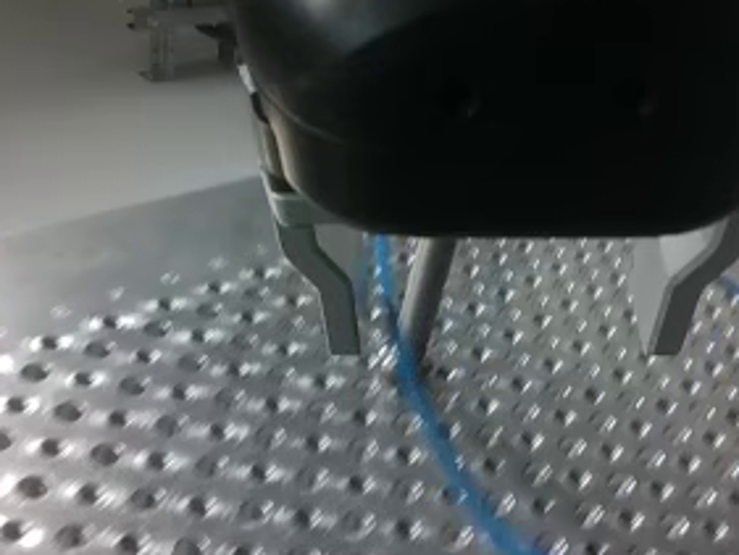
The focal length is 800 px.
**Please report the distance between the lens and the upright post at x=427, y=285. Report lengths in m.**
0.254 metres

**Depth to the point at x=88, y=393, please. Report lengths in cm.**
24.8 centimetres

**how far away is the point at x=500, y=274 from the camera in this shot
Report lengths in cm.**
34.3 centimetres

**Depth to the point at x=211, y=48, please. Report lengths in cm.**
217.5 centimetres

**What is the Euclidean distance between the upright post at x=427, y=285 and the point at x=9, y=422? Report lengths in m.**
0.126 metres

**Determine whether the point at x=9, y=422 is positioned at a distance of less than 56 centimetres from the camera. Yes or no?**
yes

